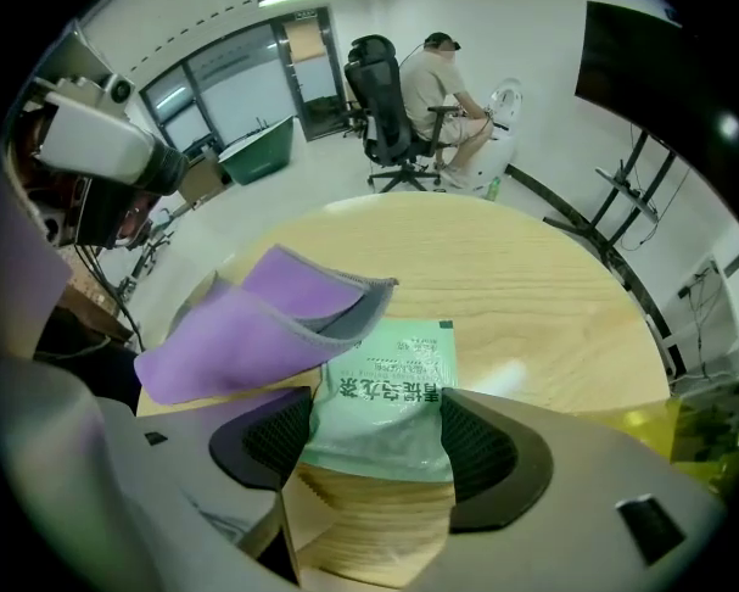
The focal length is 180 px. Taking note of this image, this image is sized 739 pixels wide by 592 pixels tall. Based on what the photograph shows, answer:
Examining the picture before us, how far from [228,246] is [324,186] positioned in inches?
62.55

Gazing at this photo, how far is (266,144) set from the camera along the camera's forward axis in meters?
2.583

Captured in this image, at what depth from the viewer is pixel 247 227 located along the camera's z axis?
2207 millimetres

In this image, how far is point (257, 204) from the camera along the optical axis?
99.45 inches

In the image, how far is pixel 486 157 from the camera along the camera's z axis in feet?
6.707

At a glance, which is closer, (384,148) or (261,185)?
(384,148)

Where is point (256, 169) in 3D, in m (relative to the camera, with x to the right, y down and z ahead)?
(-2.273, -2.539, 2.922)

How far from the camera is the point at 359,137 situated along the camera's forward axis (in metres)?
3.736

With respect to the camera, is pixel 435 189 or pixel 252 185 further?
pixel 252 185

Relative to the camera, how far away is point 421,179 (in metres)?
2.208

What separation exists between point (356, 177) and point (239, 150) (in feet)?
7.770

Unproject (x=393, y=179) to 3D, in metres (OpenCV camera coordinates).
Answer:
(0.290, -1.392, 1.972)

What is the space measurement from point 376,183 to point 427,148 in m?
0.923

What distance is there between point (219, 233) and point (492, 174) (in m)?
4.371

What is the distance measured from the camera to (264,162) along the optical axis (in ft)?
9.444

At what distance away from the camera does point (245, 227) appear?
2.224m

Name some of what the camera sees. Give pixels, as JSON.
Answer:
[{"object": "round wooden table", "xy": [510, 291]}, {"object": "purple cloth", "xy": [251, 323]}, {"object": "green packet", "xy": [384, 406]}]

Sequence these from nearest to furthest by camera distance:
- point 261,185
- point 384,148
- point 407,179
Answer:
point 384,148 → point 407,179 → point 261,185
